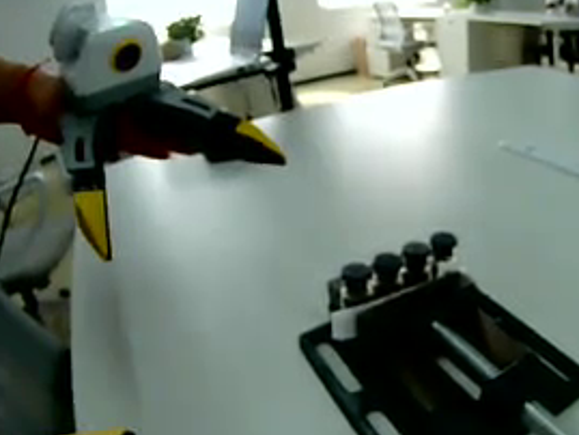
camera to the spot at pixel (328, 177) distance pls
About 58.1 centimeters from the camera.
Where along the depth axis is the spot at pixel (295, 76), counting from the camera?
Its depth is about 480.4 centimeters.
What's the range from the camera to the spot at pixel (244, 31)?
104.7 centimeters, roughly.
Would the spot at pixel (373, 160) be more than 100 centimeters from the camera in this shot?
no
